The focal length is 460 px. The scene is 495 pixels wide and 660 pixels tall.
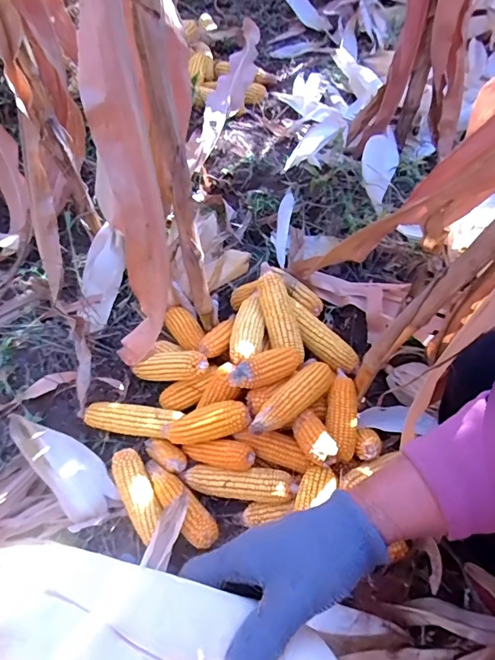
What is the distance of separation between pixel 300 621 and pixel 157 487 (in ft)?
1.584

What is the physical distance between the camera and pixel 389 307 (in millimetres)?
859

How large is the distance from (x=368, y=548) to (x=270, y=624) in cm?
7.5

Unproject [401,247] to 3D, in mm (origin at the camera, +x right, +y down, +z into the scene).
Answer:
(282, -152, 840)

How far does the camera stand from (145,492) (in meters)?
0.706

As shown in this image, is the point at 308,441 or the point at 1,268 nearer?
the point at 308,441

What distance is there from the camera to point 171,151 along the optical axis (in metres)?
0.512

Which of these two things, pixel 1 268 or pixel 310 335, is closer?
pixel 310 335

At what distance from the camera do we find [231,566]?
0.979 ft

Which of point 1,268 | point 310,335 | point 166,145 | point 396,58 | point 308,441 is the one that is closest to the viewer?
point 166,145

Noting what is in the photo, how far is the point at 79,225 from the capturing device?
38.53 inches

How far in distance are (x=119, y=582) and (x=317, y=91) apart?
1.295m

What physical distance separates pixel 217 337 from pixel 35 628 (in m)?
0.585

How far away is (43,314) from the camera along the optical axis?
891mm

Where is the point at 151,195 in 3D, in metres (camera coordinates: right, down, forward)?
(-0.097, -0.137, 0.466)

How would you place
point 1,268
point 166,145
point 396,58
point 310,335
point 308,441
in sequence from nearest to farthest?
point 166,145, point 308,441, point 310,335, point 396,58, point 1,268

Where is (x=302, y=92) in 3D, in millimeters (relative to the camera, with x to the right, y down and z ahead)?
(146, -628, 1212)

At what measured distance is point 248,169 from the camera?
1.041 meters

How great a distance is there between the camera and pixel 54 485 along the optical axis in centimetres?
71.6

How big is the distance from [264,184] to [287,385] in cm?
52.5

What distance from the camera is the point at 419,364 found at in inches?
32.04

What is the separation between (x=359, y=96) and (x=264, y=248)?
0.585 metres

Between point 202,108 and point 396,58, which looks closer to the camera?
point 396,58
